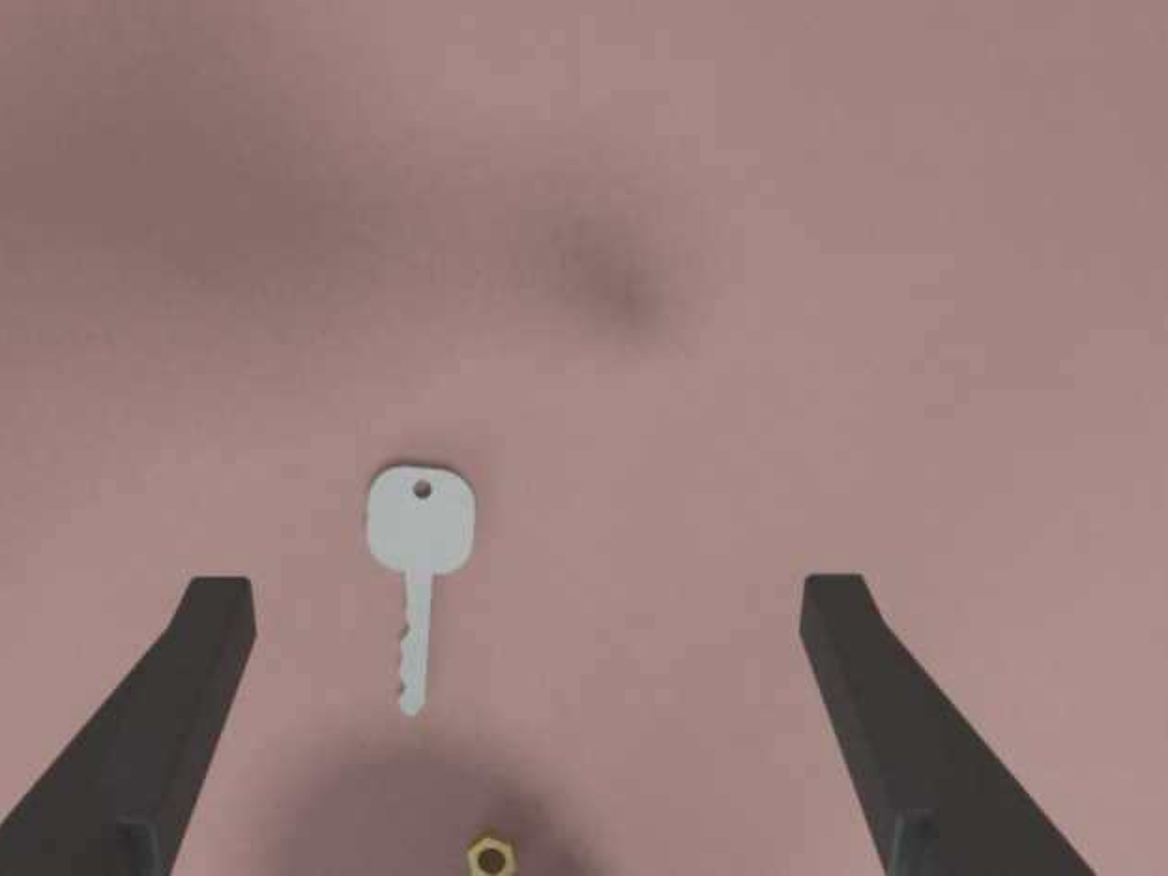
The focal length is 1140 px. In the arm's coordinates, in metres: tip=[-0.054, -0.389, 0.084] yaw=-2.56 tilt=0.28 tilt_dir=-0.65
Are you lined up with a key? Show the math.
Key: at (420, 551)
Going straight down, the gripper lands at: (569, 463)
Error right in the picture ≈ -0.031 m
Error up in the picture ≈ -0.019 m
Picture right, in the arm's axes = (cos(yaw), sin(yaw)) = (cos(-2.56), sin(-2.56)) = (-0.836, -0.549)
Picture up, in the arm's axes = (-sin(yaw), cos(yaw)) = (0.549, -0.836)
Move = error right × picture right + error up × picture up = -0.031 × (-0.836, -0.549) + (-0.019) × (0.549, -0.836) = (0.015, 0.033) m
Target = tip + move = (-0.054, -0.389) + (0.015, 0.033) = (-0.039, -0.356) m
Length of the move = √(0.015² + 0.033²) = 0.036 m
Lined up (within 0.02 m)? 0.036 ≥ 0.02, so no
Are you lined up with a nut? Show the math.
Nut: at (493, 841)
Going straight down, the gripper lands at: (569, 463)
Error right in the picture ≈ -0.016 m
Error up in the picture ≈ -0.083 m
Picture right, in the arm's axes = (cos(yaw), sin(yaw)) = (cos(-2.56), sin(-2.56)) = (-0.836, -0.549)
Picture up, in the arm's axes = (-sin(yaw), cos(yaw)) = (0.549, -0.836)
Move = error right × picture right + error up × picture up = -0.016 × (-0.836, -0.549) + (-0.083) × (0.549, -0.836) = (-0.032, 0.078) m
Target = tip + move = (-0.054, -0.389) + (-0.032, 0.078) = (-0.086, -0.311) m
Length of the move = √((-0.032)² + 0.078²) = 0.084 m
Lined up (within 0.02 m)? 0.084 ≥ 0.02, so no
